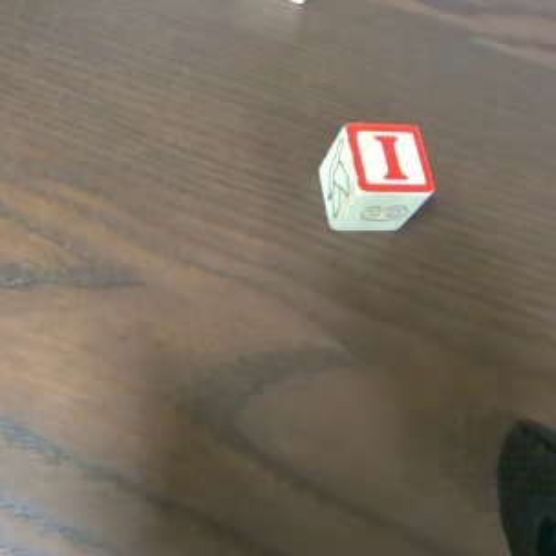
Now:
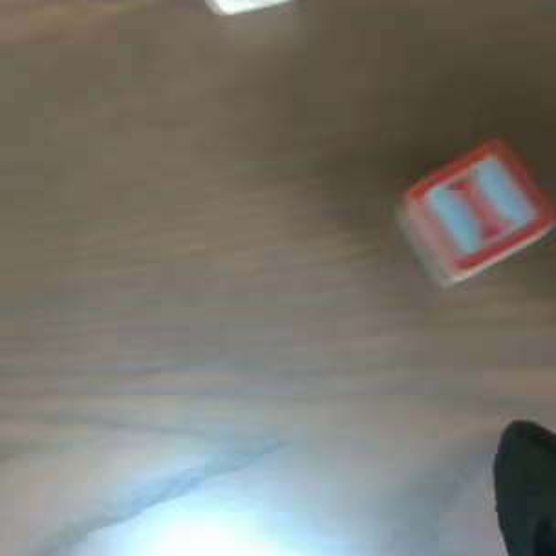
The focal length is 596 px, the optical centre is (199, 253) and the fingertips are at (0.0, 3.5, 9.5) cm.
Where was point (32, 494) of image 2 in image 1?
out of view
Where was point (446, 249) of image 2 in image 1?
[357, 172]
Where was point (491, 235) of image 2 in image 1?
[389, 178]
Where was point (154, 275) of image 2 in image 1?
[93, 108]
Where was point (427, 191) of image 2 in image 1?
[360, 131]
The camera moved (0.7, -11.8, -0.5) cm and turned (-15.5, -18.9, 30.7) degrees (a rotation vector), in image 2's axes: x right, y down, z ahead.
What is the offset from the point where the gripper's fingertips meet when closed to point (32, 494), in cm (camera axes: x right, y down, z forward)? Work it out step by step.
Match in image 1: out of view, so can't triangulate
Estimated depth ≈ 23.9 cm
Right of the camera ≈ -6.8 cm
Down from the camera ≈ 9.8 cm
From the fingertips = (right, down, depth) - fingertips = (-6.8, 9.8, 23.9) - (0.0, 3.5, 9.5) = (-6.8, 6.3, 14.4) cm
Between the fingers? no
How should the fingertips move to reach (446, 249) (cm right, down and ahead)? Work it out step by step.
Match in image 1: (357, 172)
Lens distortion: small
Corrected for the turn = (357, 172) rotated by (15.5, 18.9, -30.7) degrees = (483, -174)
Shift in y = -174 - 249 = -423 px
Pixels from centre = -174 - 253 = -427 px
Depth = (focal length × move down - pixels from centre × move ahead) / shift = (596 × (-11.8) - (-427) × (-0.5)) / (-423) = (-7032.8 - 213.5) / (-423) = -7246.3 / (-423) = 17.1 cm
Right of the camera = (x - centre x) × depth / focal length = (446 - 199) × 17.1 / 596 = 7.1 cm
Down from the camera = (y - centre y) × depth / focal length = (249 - 253) × 17.1 / 596 = -0.1 cm
From the fingertips = (right, down, depth) - fingertips = (7.1, -0.1, 17.1) - (0.0, 3.5, 9.5) = (7.1, -3.6, 7.6) cm
Between the fingers? no
